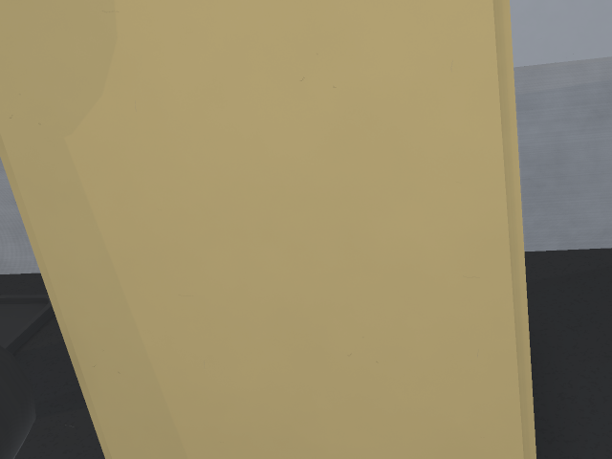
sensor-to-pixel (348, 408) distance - 44.0 cm.
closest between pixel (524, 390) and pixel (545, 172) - Pixel (524, 390).
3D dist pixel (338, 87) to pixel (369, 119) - 2.1 cm.
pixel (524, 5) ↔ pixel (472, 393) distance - 282.8 cm.
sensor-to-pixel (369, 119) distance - 36.4 cm.
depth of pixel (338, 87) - 36.0 cm.
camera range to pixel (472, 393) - 42.1 cm.
